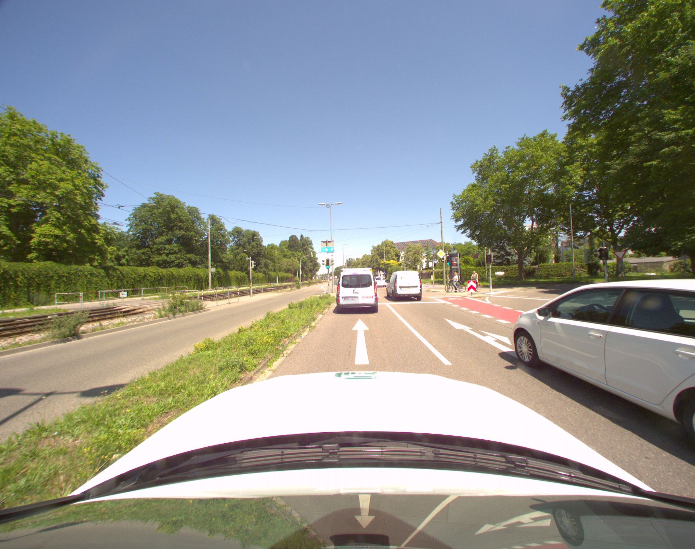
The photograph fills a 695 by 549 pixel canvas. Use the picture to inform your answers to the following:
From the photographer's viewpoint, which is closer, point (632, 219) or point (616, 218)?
point (616, 218)

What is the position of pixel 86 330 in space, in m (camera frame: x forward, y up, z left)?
(8.15, -1.78, 8.34)

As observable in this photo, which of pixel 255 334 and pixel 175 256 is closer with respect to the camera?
pixel 255 334

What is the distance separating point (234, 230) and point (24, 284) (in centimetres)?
4732

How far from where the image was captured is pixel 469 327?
764 centimetres

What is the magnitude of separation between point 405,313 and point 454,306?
11.0 ft

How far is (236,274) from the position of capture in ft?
159

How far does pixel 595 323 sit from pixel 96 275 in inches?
1209

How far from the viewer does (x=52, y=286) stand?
61.3 ft

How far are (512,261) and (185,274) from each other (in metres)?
59.4

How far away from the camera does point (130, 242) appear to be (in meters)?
41.4

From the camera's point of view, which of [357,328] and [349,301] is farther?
[349,301]

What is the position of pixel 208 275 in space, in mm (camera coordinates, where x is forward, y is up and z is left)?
(38714, -409, 21366)

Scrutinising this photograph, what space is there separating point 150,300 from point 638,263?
86766 mm

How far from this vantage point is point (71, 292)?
65.2 ft

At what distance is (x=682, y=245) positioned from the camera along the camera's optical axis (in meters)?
12.4

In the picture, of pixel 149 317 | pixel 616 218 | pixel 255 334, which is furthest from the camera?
pixel 616 218

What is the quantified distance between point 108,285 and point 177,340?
23374mm

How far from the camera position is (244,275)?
51.7 metres

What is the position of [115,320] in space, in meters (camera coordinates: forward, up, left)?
(10.90, -1.96, 9.94)

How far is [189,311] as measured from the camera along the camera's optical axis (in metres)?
12.3

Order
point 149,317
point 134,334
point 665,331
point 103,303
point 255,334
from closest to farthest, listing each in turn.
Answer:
point 665,331
point 255,334
point 134,334
point 149,317
point 103,303

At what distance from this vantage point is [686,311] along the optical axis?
2519mm
